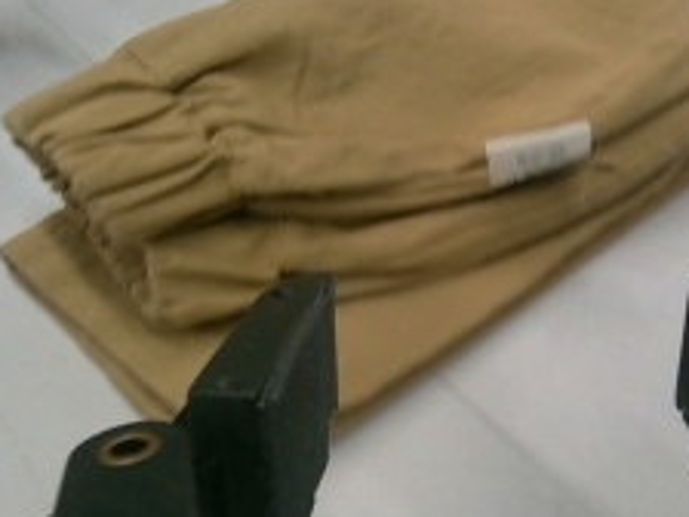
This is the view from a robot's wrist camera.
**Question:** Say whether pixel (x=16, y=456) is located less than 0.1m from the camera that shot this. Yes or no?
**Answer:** No.

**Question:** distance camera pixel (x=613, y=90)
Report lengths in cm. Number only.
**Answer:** 17.3

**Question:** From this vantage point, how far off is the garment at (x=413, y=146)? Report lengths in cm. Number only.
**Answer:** 17.7

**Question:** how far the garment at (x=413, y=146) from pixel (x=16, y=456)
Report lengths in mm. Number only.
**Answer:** 133

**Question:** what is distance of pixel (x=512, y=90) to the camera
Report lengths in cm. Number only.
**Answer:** 19.0

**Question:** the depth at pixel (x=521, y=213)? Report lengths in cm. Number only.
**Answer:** 17.2

